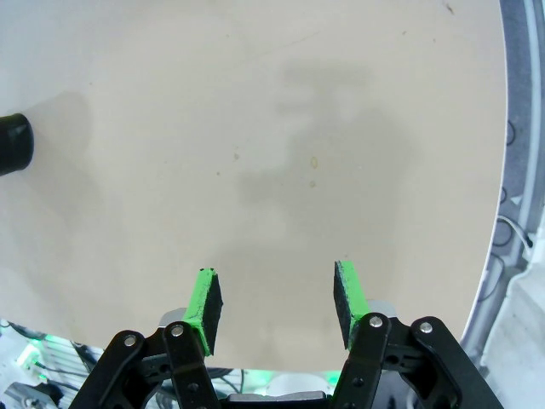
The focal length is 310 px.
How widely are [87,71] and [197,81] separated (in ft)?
0.46

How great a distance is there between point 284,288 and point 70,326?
0.37 m

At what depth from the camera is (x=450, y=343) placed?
0.08 metres

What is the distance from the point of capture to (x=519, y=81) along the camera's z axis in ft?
2.99

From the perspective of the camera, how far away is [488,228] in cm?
31.2

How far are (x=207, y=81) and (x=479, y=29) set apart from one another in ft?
0.99

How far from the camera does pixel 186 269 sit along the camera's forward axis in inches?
13.86

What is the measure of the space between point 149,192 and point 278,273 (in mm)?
171

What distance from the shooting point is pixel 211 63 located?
277mm

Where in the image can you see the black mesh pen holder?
(13,145)

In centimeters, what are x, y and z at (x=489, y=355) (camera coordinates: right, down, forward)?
(119.2, 79.9, 126.5)

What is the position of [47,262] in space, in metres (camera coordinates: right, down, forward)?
(-0.339, 0.078, 0.371)

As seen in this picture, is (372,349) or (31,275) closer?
(372,349)

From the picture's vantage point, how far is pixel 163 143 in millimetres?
306

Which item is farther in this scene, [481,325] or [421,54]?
[481,325]

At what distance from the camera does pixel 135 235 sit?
34.3 centimetres

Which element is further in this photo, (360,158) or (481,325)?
(481,325)

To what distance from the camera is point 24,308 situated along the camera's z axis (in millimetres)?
413
